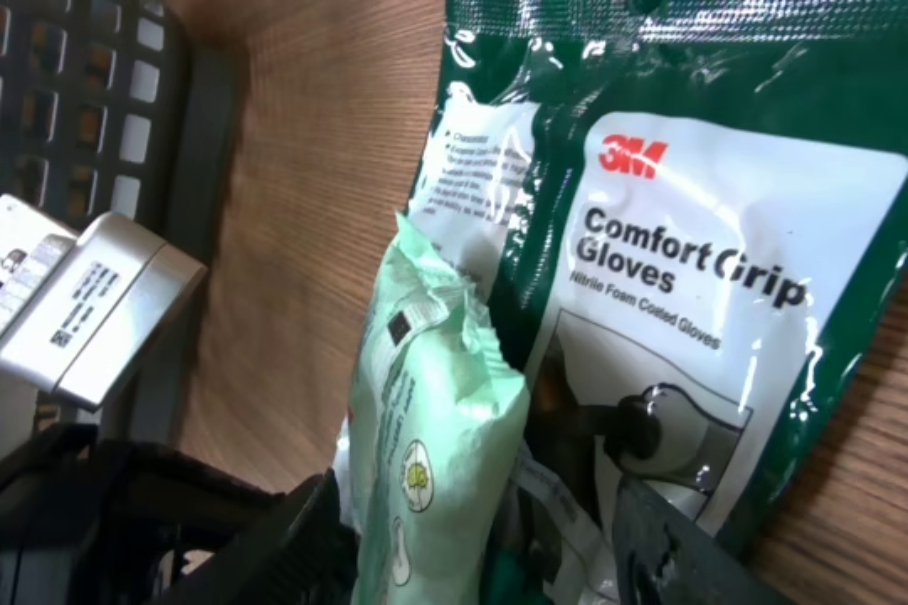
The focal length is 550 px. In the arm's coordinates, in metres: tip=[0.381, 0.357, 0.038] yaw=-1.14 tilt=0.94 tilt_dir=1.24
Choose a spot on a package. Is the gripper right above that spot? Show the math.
Package: at (438, 392)
Going straight down, the gripper lands at: (490, 498)
Gap right in the image ≈ -0.010 m
Gap up in the image ≈ 0.019 m
Image right, in the arm's axes = (cos(yaw), sin(yaw)) = (cos(-1.14), sin(-1.14)) = (0.418, -0.909)
Image up, in the arm's axes = (-sin(yaw), cos(yaw)) = (0.909, 0.418)
Move = gap right · image right + gap up · image up = -0.010 · (0.418, -0.909) + 0.019 · (0.909, 0.418) = (0.013, 0.017) m
Target = tip + move = (0.381, 0.357) + (0.013, 0.017) = (0.394, 0.374) m
Length of the move = √(0.013² + 0.017²) = 0.021 m
Lined up (within 0.02 m)? 0.021 ≥ 0.02, so no
